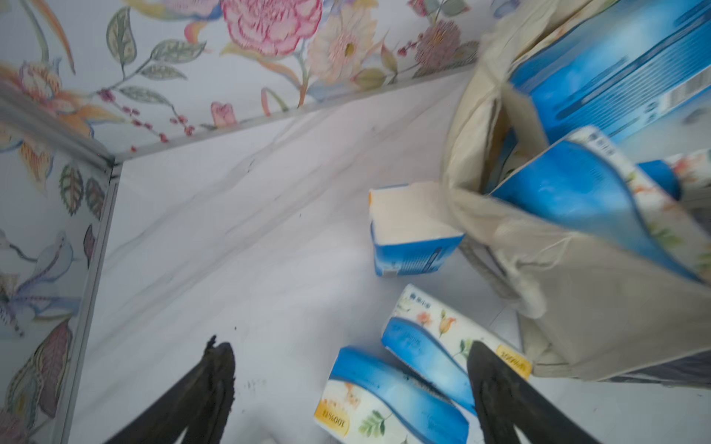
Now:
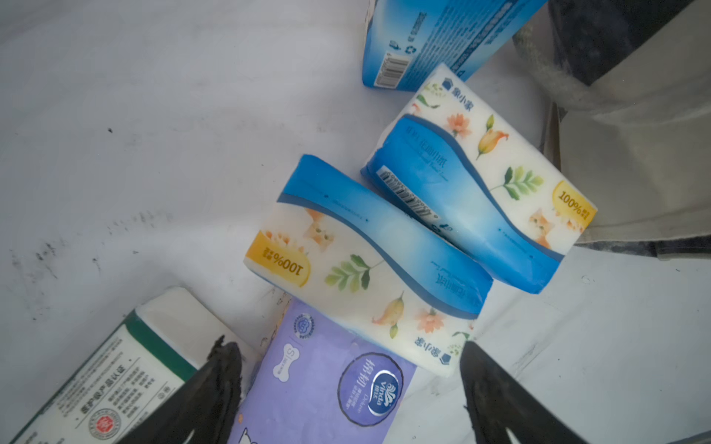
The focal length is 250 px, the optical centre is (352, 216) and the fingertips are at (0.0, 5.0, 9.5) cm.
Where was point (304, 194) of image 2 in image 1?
[342, 373]
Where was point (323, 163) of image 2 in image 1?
[352, 350]
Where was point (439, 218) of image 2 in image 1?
[426, 378]
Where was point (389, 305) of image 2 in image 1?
out of view
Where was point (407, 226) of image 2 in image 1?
[404, 387]
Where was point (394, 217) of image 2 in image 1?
[396, 382]
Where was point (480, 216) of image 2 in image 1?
[450, 375]
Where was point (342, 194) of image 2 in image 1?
[363, 371]
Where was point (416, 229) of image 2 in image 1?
[410, 389]
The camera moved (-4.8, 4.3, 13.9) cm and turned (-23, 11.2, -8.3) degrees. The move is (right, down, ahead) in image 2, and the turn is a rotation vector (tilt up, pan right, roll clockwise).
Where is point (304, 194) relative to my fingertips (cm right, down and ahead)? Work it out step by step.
Same point in image 1: (342, 373)
Lens distortion: small, but non-square pixels can throw off triangulation
Estimated depth ≈ 13.1 cm
Right of the camera = (x - centre x) * depth / focal length = (304 - 352) * 13.1 / 250 = -2.5 cm
Down from the camera = (y - centre y) * depth / focal length = (194 - 216) * 13.1 / 250 = -1.2 cm
From the fingertips = (right, down, depth) - fingertips = (-2.5, -1.2, 13.1) - (0.0, 5.0, 9.5) = (-2.5, -6.2, 3.6) cm
Would closing now pinch that exact spot? no
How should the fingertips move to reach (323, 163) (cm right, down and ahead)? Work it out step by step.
Same point in image 1: (352, 350)
Lens distortion: small, but non-square pixels can throw off triangulation
Estimated depth ≈ 13.6 cm
Right of the camera ≈ -1.6 cm
Down from the camera ≈ -2.7 cm
From the fingertips = (right, down, depth) - fingertips = (-1.6, -2.7, 13.6) - (0.0, 5.0, 9.5) = (-1.6, -7.7, 4.1) cm
Would closing now pinch that exact spot? no
